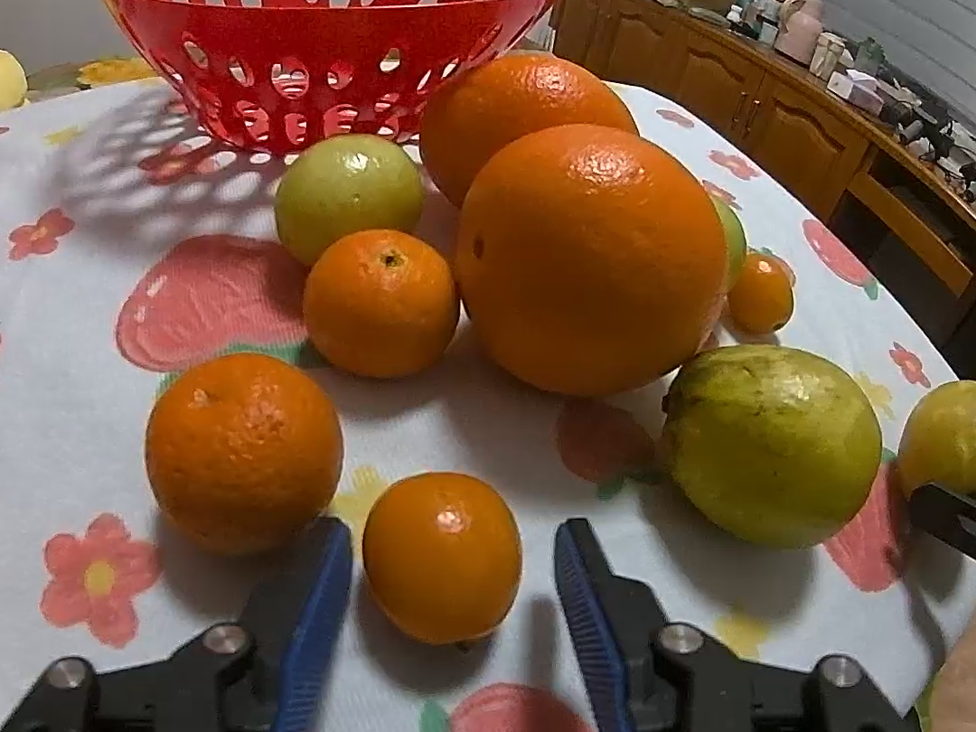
Depth-wise, which is further back, the red basket or the small tangerine? the red basket
Can you estimate how wide the small tangerine actually is? Roughly is fine. Say it as you would aloud. thirty-two millimetres
